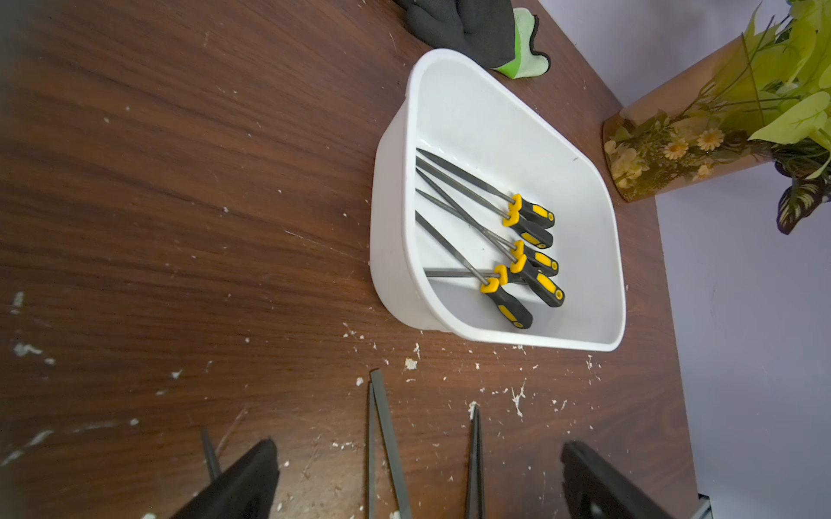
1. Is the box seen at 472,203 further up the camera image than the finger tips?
Yes.
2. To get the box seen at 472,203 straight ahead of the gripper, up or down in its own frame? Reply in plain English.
In the end effector's frame, the vertical direction toward the box seen at 472,203 is up.
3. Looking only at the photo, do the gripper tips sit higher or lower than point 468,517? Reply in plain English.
In the photo, the gripper tips appear higher than point 468,517.
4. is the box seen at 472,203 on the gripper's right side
Yes.
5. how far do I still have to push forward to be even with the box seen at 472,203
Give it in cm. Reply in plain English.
The forward offset of the box seen at 472,203 from the gripper's fingertips along the gripper's pointing direction is 20.2 centimetres.
